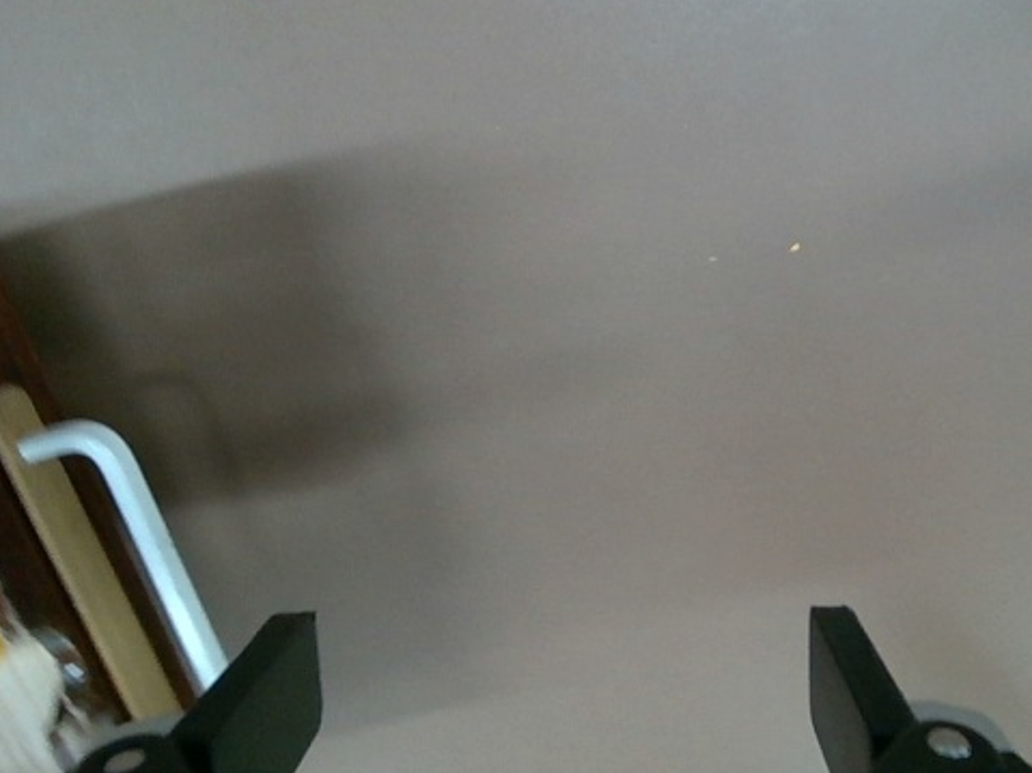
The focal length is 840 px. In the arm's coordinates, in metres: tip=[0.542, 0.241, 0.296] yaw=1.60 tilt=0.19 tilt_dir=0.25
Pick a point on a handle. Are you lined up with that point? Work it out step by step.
Handle: pixel (130, 513)
Going straight down, the gripper lands at: (568, 269)
Error right in the image ~ -0.175 m
Error up in the image ~ -0.061 m
Image right, in the arm's axes = (cos(yaw), sin(yaw)) = (cos(1.60), sin(1.60)) = (-0.029, 1.000)
Image up, in the arm's axes = (-sin(yaw), cos(yaw)) = (-1.000, -0.029)
Move = error right * image right + error up * image up = -0.175 * (-0.029, 1.000) + (-0.061) * (-1.000, -0.029) = (0.066, -0.173) m
New position = tip + move = (0.542, 0.241) + (0.066, -0.173) = (0.608, 0.068) m
Distance to move = sqrt(0.066**2 + (-0.173)**2) = 0.185 m
Lined up (within 0.02 m)? 0.185 >= 0.02, so no
